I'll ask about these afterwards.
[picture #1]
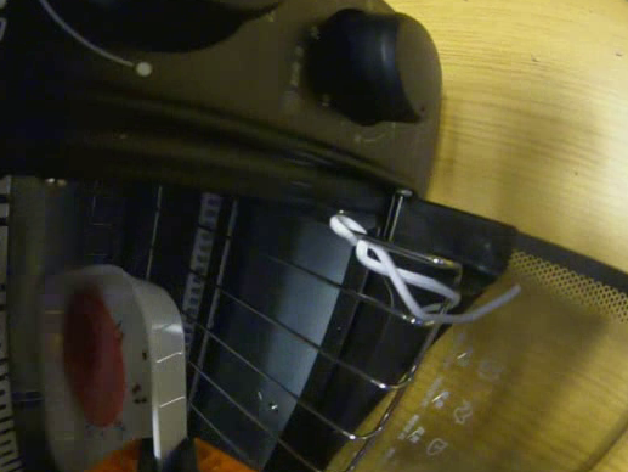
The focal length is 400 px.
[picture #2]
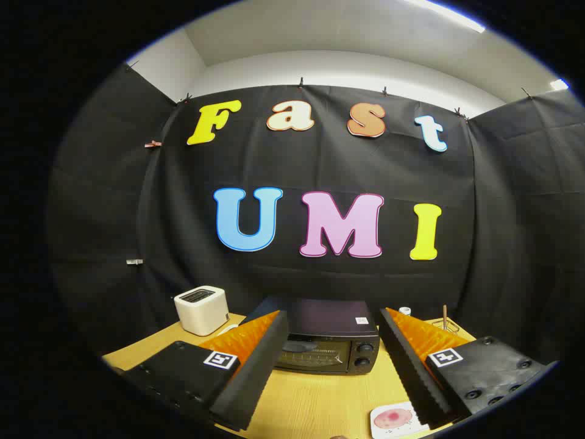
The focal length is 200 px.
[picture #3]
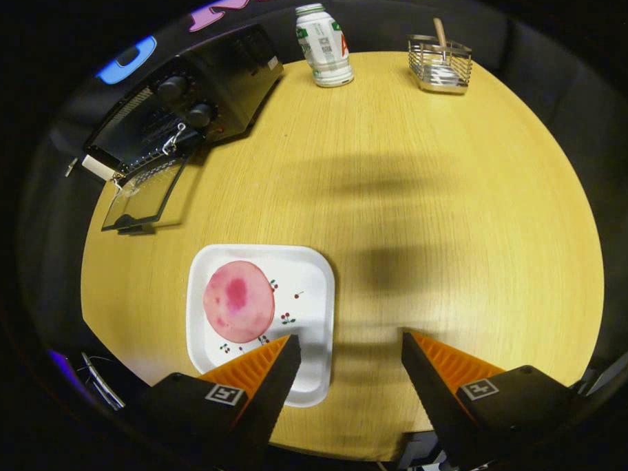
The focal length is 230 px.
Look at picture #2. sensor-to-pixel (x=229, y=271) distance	86 centimetres
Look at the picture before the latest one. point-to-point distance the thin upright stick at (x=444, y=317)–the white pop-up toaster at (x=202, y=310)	83 centimetres
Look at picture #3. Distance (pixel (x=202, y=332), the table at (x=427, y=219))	27 centimetres
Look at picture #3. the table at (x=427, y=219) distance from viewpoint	18 centimetres
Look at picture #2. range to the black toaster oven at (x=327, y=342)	35 centimetres
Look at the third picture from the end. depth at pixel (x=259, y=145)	8 centimetres
